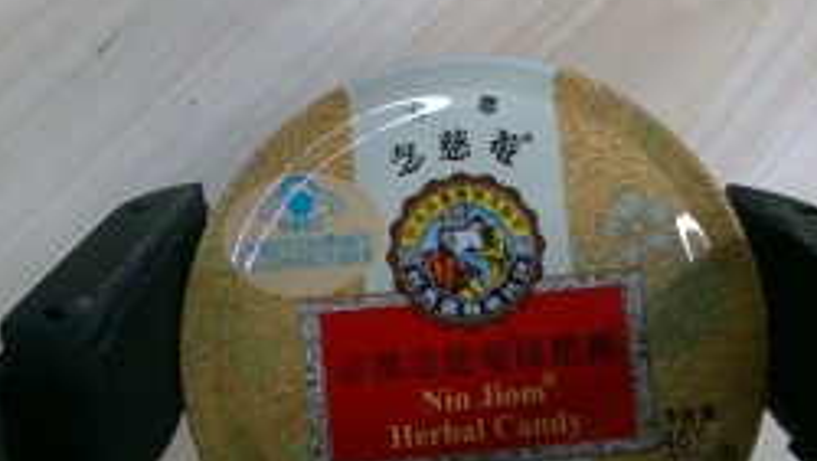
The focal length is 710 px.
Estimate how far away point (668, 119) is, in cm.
17.5
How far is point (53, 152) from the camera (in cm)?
17.3
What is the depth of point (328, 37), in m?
0.175
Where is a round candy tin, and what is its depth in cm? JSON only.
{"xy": [472, 331], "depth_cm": 7.6}
